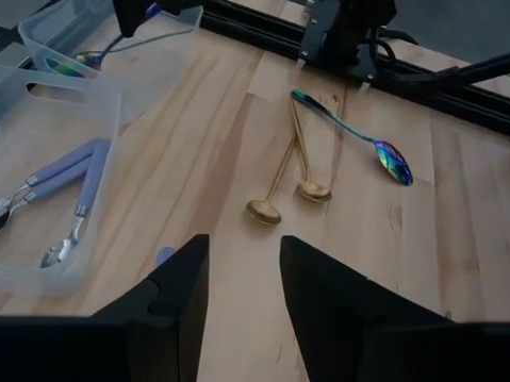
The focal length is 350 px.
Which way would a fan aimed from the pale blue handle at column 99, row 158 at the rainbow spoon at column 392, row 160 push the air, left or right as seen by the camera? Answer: right
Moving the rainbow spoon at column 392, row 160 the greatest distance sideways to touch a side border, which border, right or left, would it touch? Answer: left
